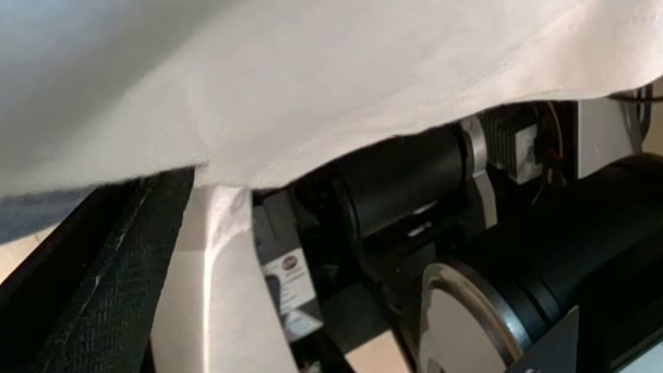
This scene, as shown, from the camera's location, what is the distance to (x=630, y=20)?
157 mm

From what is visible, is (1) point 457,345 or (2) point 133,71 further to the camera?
(1) point 457,345

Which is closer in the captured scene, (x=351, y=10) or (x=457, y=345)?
(x=351, y=10)

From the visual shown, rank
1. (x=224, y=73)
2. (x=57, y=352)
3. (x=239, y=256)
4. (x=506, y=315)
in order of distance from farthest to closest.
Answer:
(x=239, y=256), (x=506, y=315), (x=224, y=73), (x=57, y=352)

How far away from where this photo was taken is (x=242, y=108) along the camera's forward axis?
12.8 centimetres

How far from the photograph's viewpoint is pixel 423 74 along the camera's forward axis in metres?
0.15

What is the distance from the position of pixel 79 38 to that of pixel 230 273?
46.4 cm

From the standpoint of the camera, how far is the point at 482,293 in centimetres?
40.0

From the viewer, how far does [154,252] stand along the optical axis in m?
0.12

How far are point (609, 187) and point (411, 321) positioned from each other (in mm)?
289

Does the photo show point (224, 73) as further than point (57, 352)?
Yes

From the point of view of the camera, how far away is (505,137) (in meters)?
0.70

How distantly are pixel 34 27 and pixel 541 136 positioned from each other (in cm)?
67.9

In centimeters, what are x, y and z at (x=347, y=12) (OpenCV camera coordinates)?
(0.3, -2.9, 12.1)

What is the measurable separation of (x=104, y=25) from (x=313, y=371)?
1.949ft

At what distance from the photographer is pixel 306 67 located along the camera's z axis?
127mm

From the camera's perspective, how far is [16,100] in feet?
0.32

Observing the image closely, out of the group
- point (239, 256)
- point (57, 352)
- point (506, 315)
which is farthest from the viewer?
point (239, 256)

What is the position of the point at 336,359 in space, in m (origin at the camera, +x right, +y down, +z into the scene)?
(0.006, 0.170, 0.700)

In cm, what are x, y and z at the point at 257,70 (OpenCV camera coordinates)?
(-1.2, -1.9, 12.1)

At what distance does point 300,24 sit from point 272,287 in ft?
1.68

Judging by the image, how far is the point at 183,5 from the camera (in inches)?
3.94
